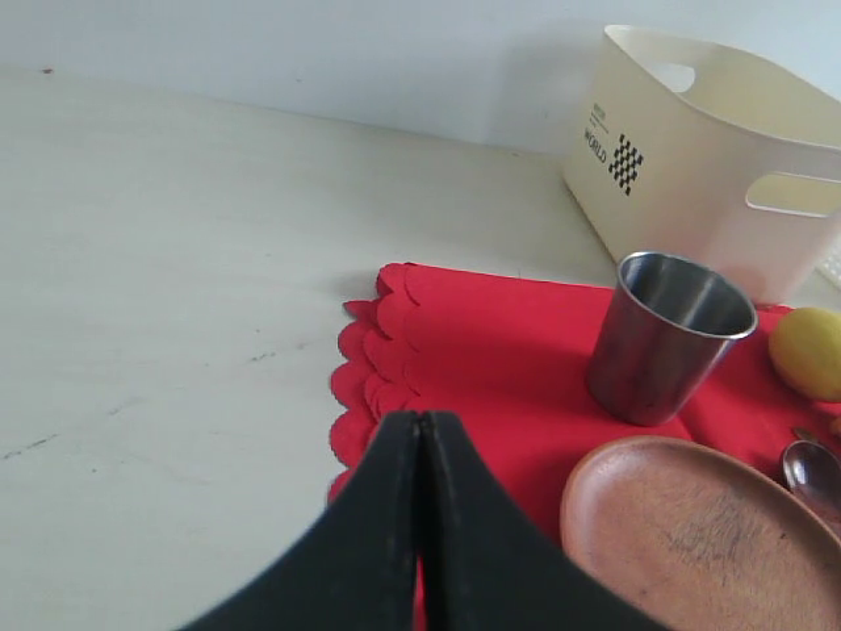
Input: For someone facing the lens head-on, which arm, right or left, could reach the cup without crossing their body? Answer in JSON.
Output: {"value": "left"}
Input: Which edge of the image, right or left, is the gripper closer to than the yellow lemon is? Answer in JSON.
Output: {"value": "left"}
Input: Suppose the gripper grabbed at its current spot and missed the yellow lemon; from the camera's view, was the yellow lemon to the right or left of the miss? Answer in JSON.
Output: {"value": "right"}
